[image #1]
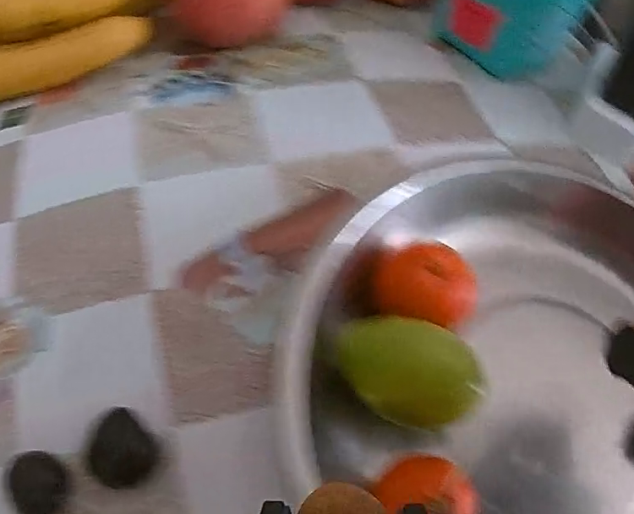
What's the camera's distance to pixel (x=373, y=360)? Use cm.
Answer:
about 17.6 cm
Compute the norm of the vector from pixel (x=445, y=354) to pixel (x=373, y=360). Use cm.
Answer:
about 2.5 cm
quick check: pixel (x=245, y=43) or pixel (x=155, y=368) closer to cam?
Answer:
pixel (x=155, y=368)
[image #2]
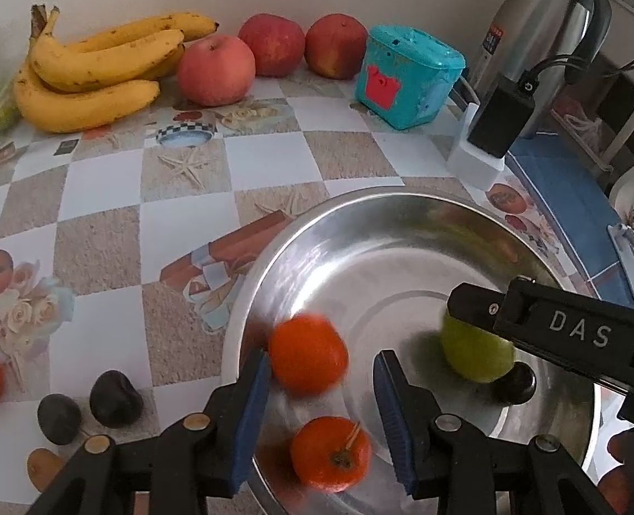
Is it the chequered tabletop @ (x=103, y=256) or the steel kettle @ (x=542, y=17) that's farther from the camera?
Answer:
the steel kettle
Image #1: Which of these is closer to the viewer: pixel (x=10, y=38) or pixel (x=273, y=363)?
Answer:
pixel (x=273, y=363)
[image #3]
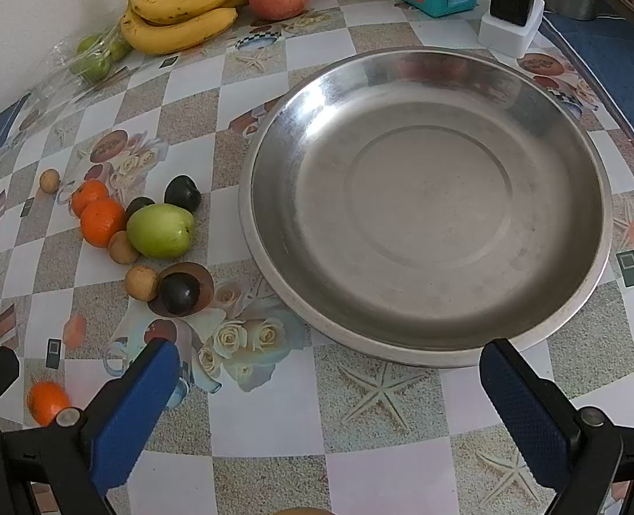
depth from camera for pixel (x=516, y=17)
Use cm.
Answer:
about 23.8 cm
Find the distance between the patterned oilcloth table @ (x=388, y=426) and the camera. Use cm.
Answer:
about 17.2 cm
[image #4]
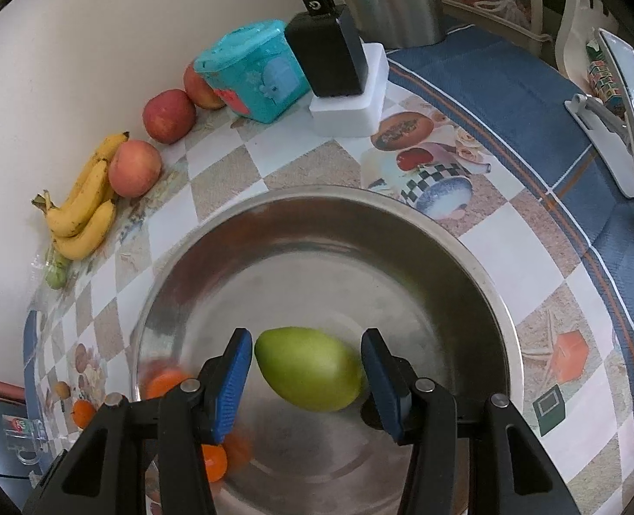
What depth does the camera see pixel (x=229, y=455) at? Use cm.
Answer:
about 13.6 cm
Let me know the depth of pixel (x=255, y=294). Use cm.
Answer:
about 17.1 cm
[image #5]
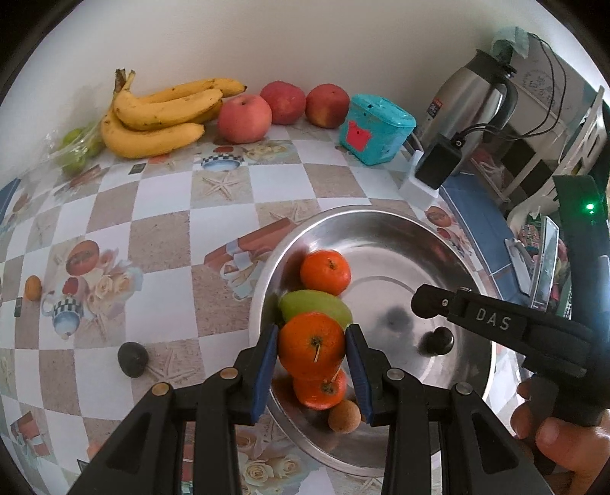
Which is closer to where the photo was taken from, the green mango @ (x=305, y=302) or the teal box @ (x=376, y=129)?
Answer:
the green mango
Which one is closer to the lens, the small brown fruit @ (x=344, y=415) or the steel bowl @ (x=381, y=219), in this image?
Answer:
the small brown fruit
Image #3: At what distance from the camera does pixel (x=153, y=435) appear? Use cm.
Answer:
about 19.0 cm
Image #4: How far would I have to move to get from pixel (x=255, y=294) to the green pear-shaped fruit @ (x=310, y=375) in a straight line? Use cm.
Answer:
about 8.6 cm
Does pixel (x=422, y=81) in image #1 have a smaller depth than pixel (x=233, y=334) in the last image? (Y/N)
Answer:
N
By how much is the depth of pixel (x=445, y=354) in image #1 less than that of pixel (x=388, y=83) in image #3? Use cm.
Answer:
8.2 cm
